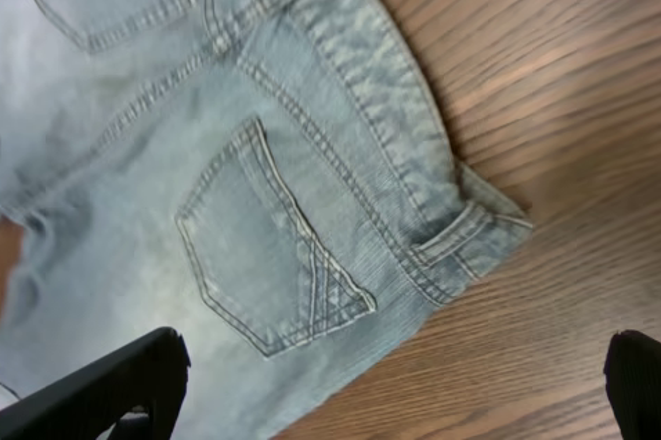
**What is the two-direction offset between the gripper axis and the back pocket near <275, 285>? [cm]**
You'd move 8.0 centimetres left and 11.0 centimetres down.

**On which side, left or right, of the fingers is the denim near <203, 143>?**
It's left for the denim near <203, 143>.

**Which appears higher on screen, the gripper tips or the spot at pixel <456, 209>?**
The spot at pixel <456, 209> is higher in the image.

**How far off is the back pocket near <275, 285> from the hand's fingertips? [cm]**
It's 21.8 centimetres.

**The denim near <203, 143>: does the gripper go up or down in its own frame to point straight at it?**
Go down.

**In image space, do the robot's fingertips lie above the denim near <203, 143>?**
No.

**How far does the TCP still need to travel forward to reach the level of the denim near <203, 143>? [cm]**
20.7 centimetres from the fingertips.

